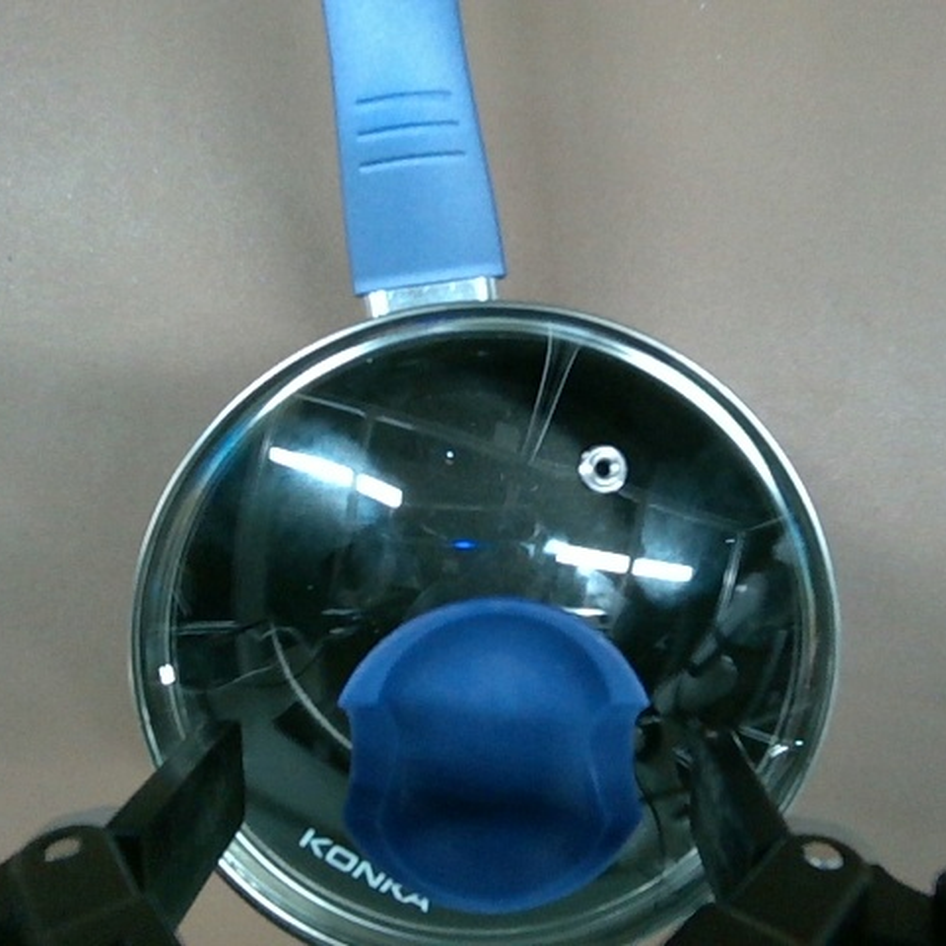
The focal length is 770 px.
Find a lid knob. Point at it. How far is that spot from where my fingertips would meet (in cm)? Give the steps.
Where the fingertips would meet: at (468, 770), depth ≈ 16.4 cm
Lid knob: at (493, 751), depth ≈ 14.0 cm
Forward = object depth - fingertip depth = 14.0 - 16.4 = -2.4 cm
Right of the fingertips ≈ 0.6 cm
Down from the fingertips ≈ -1.2 cm
Straight-line distance = √(forward² + right² + down²) = √((-2.4)² + 0.6² + (-1.2)²) = 2.7 cm
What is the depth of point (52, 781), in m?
0.269
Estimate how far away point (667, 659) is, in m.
0.191
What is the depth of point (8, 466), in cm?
25.8
